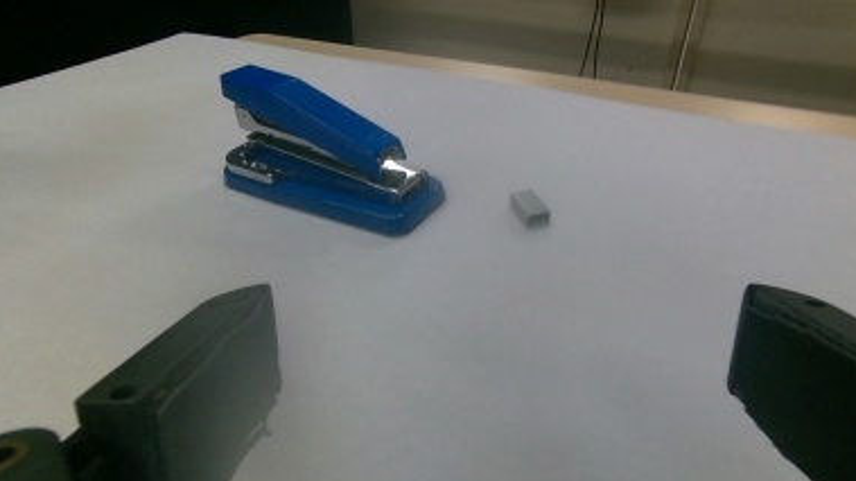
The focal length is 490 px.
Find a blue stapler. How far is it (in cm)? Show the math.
Location: (317, 163)
Opposite edges: (310, 210), (342, 107)
Size in the image = sqrt((342 - 310)^2 + (210 - 107)^2) = 108 px
Physical size ≈ 5.7 cm
Distance from the camera = focal length * physical size / size in the image = 490 * 5.7 / 108 = 25.9 cm
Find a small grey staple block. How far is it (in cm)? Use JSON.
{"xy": [529, 208], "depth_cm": 25.3}
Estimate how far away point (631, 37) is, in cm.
131.7
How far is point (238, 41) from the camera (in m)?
0.531
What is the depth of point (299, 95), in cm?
25.9
